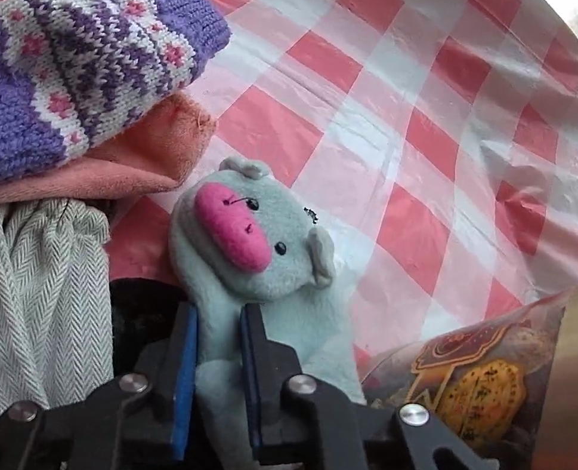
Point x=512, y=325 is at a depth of 4 in.
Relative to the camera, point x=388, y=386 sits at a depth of 5 in.
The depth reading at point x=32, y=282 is 4 in.
